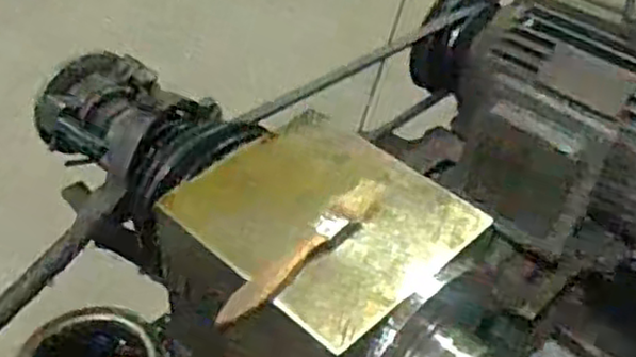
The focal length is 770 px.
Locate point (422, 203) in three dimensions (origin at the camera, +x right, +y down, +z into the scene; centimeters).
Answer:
(7.1, 1.7, 53.0)

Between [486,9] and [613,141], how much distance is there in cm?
22.7

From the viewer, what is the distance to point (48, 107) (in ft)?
2.19

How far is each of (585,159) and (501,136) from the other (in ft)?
0.24

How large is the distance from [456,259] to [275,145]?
16.4cm

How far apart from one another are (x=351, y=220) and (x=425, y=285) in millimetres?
64

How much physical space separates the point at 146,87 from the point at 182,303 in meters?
0.18

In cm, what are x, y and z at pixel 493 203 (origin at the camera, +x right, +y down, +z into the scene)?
(16.3, 2.3, 72.1)

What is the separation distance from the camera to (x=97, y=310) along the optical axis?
29.66 inches

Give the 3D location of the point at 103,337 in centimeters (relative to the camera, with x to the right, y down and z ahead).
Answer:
(-20.5, 15.2, 73.2)

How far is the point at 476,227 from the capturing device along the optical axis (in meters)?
0.52

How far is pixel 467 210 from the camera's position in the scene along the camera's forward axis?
20.80 inches

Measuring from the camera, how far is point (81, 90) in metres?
0.69

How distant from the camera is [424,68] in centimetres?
84.2

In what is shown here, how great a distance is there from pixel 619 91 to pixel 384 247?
32.2 cm

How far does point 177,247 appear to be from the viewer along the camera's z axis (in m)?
0.62

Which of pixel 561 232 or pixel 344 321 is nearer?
pixel 344 321

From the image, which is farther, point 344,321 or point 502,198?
point 502,198

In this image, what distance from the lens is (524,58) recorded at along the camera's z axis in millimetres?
732

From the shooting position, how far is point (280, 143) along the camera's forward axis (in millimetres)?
580
